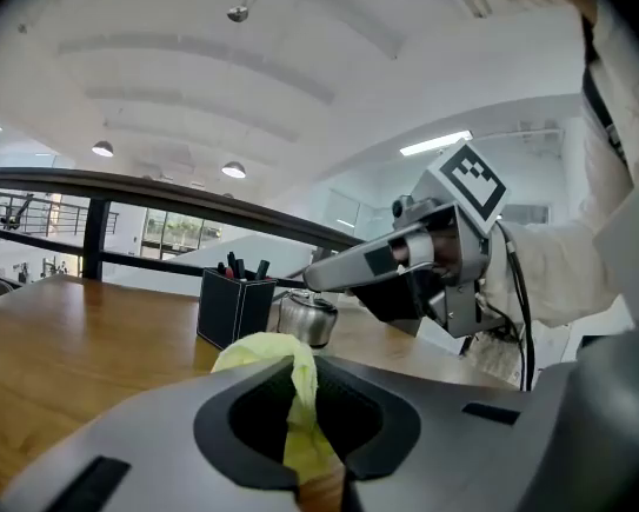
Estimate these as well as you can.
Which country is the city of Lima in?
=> Peru
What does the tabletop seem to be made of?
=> The tabletop seems to be made of wood.
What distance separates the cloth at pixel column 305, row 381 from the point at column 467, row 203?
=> 0.16 metres.
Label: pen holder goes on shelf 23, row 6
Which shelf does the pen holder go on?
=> The pen holder goes on shelf 23.
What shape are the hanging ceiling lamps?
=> The hanging lamps are dome-shaped.
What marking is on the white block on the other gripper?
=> It has a black-and-white square marker with a blocky pattern.
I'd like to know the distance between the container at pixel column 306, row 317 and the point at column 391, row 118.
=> 2.21 metres.
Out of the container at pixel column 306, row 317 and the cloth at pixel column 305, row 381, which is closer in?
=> The cloth.
